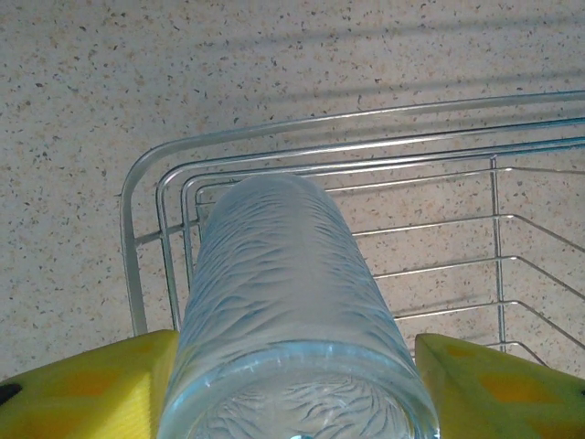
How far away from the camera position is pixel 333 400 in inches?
3.22

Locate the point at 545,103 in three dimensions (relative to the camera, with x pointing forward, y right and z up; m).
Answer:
(0.265, 0.190, 0.087)

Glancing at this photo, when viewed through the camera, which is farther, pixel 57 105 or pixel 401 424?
pixel 57 105

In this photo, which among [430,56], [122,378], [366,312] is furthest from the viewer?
[430,56]

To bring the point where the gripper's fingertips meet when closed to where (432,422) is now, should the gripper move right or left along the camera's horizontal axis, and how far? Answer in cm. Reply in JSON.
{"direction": "right", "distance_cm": 2.9}

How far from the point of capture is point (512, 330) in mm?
276

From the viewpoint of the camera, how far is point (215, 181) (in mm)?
239

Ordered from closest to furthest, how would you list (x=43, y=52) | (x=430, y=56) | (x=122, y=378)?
1. (x=122, y=378)
2. (x=43, y=52)
3. (x=430, y=56)

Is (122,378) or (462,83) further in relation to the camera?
(462,83)

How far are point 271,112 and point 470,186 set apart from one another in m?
0.154

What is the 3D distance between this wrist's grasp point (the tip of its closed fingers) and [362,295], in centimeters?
2.2

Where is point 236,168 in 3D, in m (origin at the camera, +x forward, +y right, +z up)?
(0.239, -0.038, 0.034)

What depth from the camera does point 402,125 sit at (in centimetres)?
25.1

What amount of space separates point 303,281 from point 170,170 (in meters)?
0.166

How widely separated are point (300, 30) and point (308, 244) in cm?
18.2

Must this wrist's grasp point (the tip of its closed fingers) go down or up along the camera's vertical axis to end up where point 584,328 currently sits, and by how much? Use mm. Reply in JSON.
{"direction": "down", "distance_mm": 54}

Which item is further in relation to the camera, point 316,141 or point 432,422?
point 316,141

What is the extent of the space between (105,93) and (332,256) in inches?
7.74

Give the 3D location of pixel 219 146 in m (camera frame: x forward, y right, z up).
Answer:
(0.237, -0.048, 0.048)

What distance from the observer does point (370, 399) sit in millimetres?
81

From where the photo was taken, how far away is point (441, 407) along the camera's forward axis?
0.234ft

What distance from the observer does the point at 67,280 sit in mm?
231

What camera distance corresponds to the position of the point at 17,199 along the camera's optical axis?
0.223m

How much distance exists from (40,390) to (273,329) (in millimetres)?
44

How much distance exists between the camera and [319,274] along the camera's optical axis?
3.91 inches

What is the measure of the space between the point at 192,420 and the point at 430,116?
0.803ft

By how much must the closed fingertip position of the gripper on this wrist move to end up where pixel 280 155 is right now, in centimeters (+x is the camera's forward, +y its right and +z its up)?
(14.5, -0.9, 7.7)
